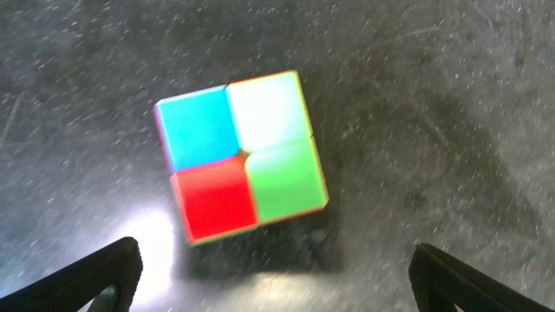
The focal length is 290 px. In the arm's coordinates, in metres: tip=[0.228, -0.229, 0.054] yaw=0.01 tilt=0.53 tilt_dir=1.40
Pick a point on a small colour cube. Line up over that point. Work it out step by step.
Small colour cube: pixel (241, 156)
Spot straight below the gripper: (266, 218)
Offset right in the picture ≈ -0.014 m
Offset up in the picture ≈ 0.030 m
Picture right, in the arm's axes = (cos(yaw), sin(yaw)) = (cos(0.01), sin(0.01)) = (1.000, 0.010)
Picture up, in the arm's axes = (-sin(yaw), cos(yaw)) = (-0.010, 1.000)
Move = offset right · picture right + offset up · picture up = -0.014 · (1.000, 0.010) + 0.030 · (-0.010, 1.000) = (-0.014, 0.030) m
Goal = tip + move = (0.228, -0.229) + (-0.014, 0.030) = (0.214, -0.199) m
Distance to move = √((-0.014)² + 0.030²) = 0.033 m
Lined up already (within 0.02 m)? 0.033 ≥ 0.02, so no
